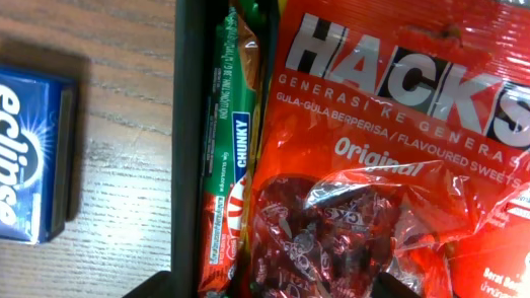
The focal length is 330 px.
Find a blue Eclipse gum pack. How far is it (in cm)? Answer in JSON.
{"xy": [17, 101], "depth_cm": 13.5}
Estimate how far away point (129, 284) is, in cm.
18.9
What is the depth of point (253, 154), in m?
0.137
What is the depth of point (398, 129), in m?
0.112
